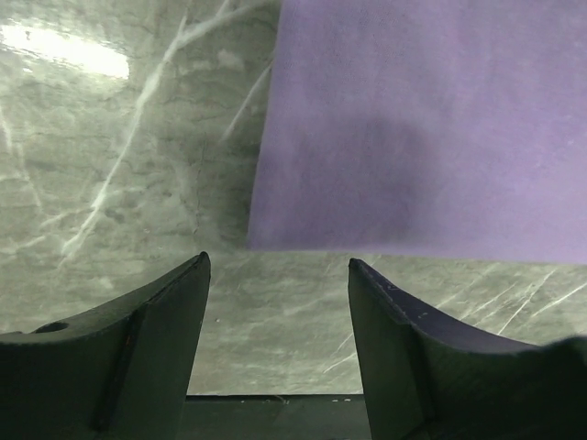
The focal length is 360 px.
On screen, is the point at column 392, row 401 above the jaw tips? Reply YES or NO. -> NO.
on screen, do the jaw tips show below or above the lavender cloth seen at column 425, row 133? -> Below.
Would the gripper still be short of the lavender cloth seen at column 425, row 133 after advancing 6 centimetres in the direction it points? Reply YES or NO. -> NO.
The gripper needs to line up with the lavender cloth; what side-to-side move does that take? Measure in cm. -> Right by 6 centimetres.
